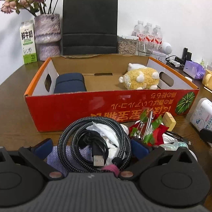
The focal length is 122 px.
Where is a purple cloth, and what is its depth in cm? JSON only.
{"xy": [53, 160], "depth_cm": 14.7}
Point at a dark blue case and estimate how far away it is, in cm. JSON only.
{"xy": [69, 83], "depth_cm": 26.5}
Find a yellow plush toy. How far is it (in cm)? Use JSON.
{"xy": [140, 78], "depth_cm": 26.0}
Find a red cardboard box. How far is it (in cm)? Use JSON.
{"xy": [109, 111], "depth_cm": 17.7}
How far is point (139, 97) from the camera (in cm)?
17.0
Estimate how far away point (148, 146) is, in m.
0.104
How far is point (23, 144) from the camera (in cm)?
17.2
